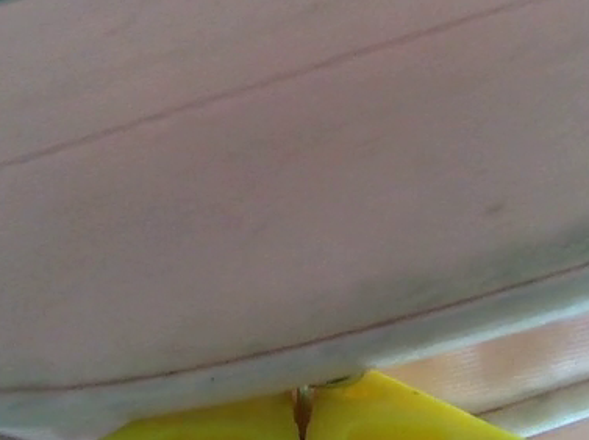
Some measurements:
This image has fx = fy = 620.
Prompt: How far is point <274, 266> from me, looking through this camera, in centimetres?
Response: Looks like 8.0 centimetres.

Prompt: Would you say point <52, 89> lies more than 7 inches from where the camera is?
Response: no

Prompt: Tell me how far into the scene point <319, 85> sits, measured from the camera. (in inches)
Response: Roughly 2.9 inches from the viewpoint.

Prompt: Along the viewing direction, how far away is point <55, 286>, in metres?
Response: Somewhere near 0.080 metres.

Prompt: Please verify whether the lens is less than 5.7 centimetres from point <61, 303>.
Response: no

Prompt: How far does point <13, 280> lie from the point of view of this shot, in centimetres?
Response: 8.0 centimetres.

